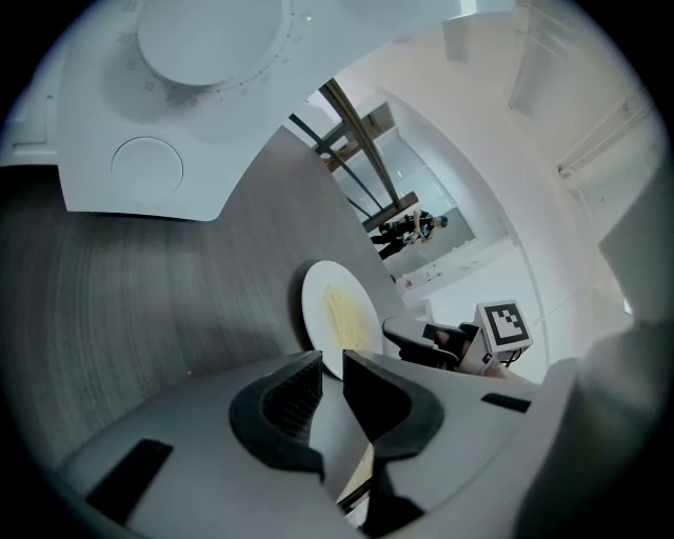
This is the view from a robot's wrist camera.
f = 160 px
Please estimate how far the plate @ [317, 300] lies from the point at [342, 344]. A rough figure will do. approximately 6 centimetres
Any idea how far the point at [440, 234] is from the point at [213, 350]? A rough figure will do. approximately 434 centimetres
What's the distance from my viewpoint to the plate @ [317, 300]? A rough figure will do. approximately 18 centimetres
